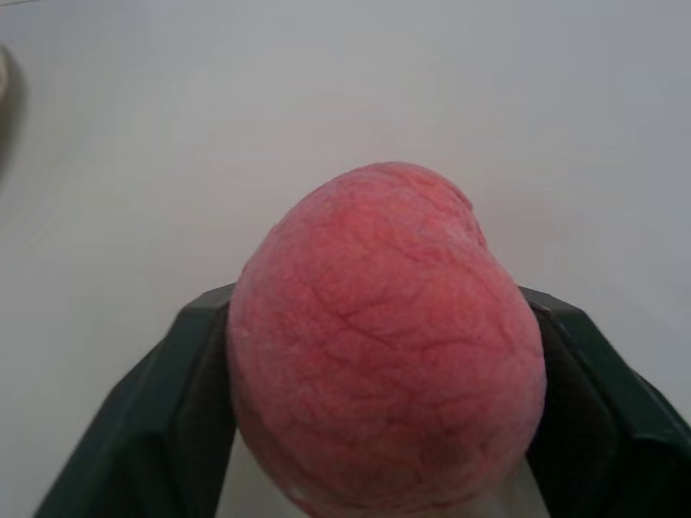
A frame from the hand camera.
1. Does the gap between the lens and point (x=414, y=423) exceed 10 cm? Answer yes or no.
no
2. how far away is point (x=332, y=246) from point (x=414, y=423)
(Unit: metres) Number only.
0.027
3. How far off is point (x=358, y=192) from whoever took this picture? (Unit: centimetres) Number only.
6.9
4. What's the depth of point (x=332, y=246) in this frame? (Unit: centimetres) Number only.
6.3
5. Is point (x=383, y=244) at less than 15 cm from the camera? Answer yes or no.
yes
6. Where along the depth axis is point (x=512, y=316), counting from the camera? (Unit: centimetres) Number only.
6.3
